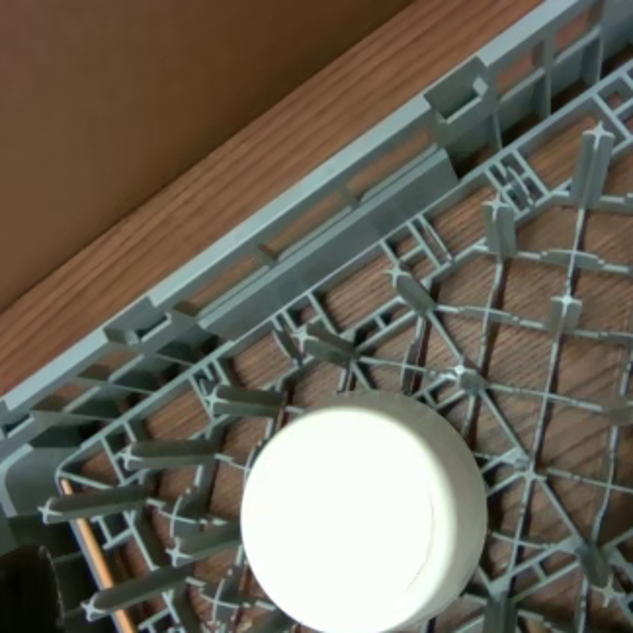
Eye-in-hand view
### is the dish rack seen at 327,276 more right than the gripper fingers
Return a boolean.
False

### What's the approach-axis offset to the dish rack seen at 327,276 from the fingertips (mm)? Reply in plain English.
Along the tool axis, the dish rack seen at 327,276 sits beyond the tool tip by 290 millimetres.

